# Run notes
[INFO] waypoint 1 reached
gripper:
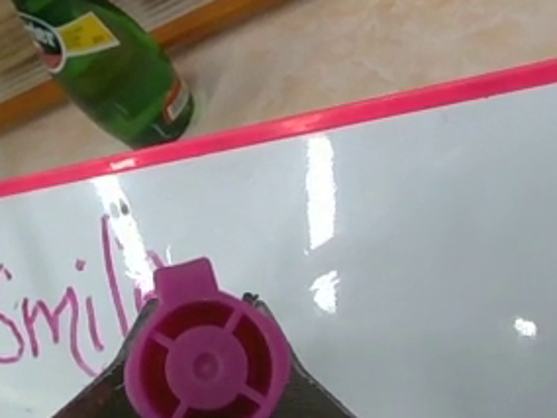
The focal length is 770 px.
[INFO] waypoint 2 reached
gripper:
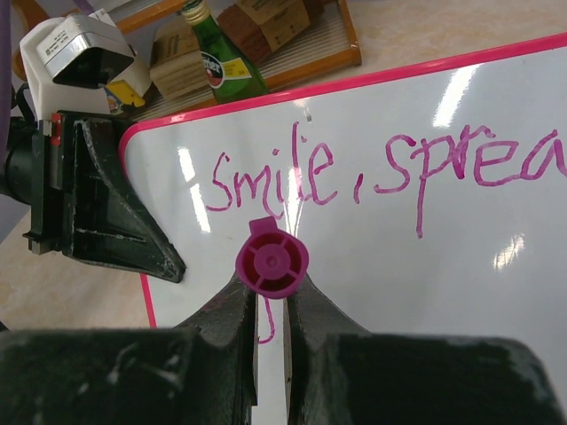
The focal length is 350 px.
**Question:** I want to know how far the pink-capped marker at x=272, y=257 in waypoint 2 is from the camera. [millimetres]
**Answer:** 89

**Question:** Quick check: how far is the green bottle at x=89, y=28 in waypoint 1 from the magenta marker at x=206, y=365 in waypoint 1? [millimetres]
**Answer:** 419

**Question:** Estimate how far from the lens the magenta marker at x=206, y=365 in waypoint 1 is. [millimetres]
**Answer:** 78

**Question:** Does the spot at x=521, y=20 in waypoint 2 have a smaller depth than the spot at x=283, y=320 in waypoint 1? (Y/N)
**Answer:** N

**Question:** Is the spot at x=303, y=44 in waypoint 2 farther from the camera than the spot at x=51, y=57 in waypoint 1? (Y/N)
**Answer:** Y

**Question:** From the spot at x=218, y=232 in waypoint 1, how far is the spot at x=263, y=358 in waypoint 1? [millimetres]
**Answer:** 155

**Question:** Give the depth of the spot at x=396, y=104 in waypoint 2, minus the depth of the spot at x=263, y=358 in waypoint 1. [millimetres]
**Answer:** 101

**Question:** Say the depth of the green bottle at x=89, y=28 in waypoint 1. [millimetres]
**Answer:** 463

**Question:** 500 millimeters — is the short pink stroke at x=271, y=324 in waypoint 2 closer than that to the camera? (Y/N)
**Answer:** Y

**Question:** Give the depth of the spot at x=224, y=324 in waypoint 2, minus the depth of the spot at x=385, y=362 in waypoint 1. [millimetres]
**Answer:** -139

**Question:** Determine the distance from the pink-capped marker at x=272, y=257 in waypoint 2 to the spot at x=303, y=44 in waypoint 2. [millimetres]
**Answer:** 543

